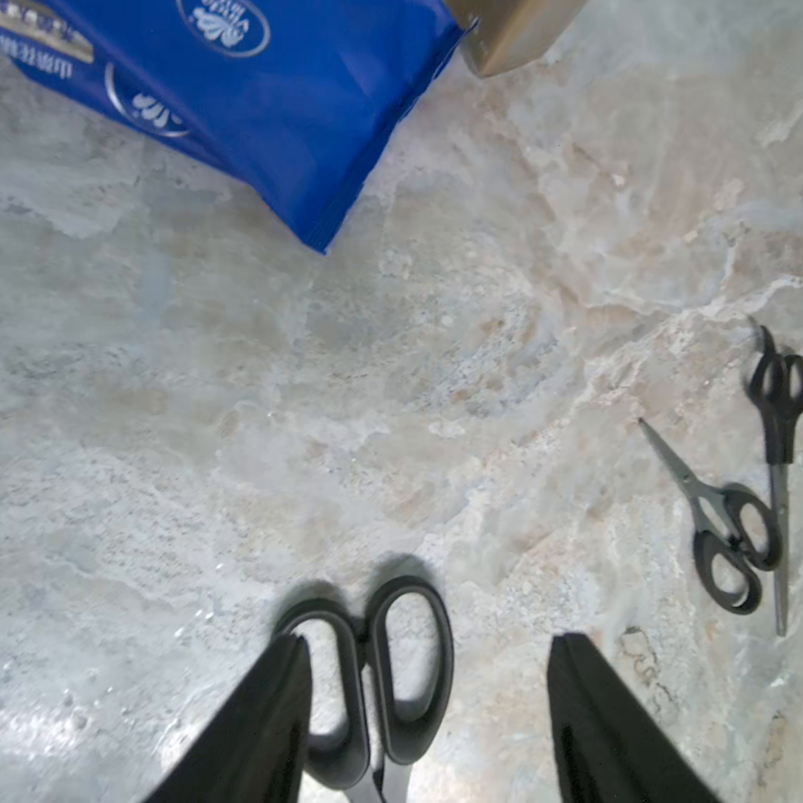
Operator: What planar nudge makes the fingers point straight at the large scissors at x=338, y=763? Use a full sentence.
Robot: For the TCP to aim directly at the large scissors at x=338, y=763, the required in-plane correction is 35 millimetres to the left and 115 millimetres down.
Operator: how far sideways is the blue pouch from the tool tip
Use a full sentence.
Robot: The left/right displacement of the blue pouch relative to the tool tip is 54 millimetres to the left.
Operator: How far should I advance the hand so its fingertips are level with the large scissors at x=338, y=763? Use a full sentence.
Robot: Depth-wise, along the approach, the large scissors at x=338, y=763 lies in front of the fingers by 40 millimetres.
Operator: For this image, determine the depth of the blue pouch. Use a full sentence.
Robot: The depth of the blue pouch is 158 millimetres.
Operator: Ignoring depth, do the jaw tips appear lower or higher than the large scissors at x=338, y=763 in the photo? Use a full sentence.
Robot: The jaw tips are higher in the photo.
